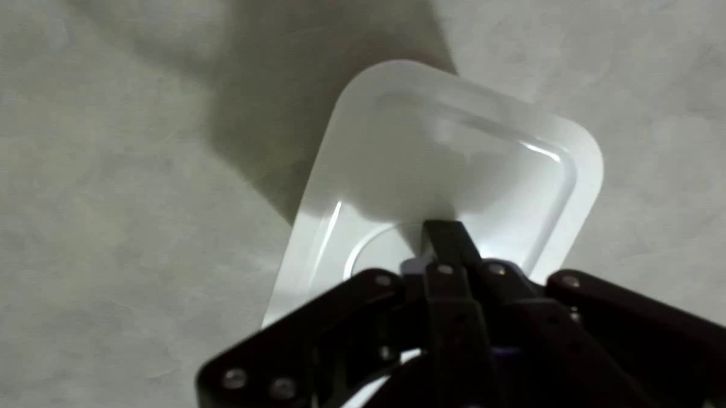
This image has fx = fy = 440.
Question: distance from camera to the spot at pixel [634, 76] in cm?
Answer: 31.4

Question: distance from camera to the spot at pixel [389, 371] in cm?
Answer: 12.0

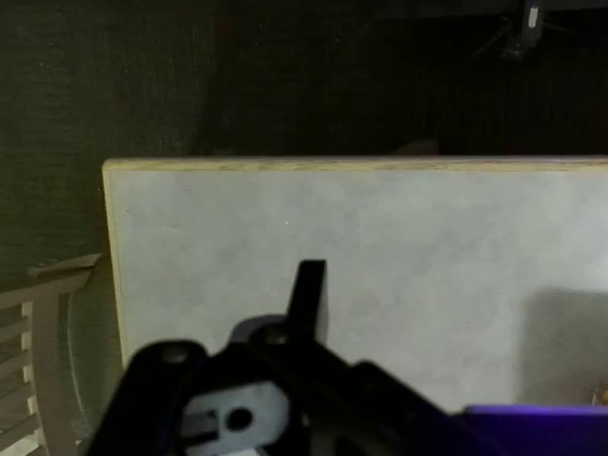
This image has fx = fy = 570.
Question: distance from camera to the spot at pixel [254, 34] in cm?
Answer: 142.2

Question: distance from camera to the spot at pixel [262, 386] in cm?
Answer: 11.2

